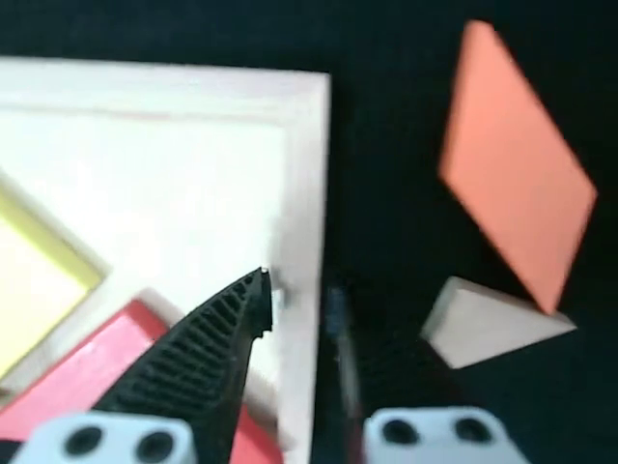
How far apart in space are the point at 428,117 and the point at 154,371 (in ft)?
0.278

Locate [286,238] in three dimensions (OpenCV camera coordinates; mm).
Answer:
(-5, 4, 121)

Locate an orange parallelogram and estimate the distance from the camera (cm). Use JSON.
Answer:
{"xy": [511, 164], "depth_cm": 10.6}

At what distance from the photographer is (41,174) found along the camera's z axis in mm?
120

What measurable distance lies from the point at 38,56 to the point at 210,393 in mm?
92

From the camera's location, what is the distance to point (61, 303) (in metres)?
0.130

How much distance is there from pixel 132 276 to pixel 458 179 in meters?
0.095

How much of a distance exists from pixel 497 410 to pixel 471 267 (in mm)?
51

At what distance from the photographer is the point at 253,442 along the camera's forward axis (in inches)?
5.39

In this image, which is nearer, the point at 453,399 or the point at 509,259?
the point at 453,399

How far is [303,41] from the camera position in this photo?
4.07 inches

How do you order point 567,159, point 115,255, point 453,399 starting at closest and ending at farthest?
point 453,399 → point 567,159 → point 115,255

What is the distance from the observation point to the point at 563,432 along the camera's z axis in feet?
0.459

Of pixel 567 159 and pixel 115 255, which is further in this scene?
pixel 115 255

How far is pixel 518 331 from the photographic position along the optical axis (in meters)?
0.118

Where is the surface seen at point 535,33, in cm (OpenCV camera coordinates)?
(5.3, -4.4, 10.0)

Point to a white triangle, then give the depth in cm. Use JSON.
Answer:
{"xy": [489, 324], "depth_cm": 11.7}

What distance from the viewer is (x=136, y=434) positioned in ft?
0.239

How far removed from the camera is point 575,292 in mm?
122
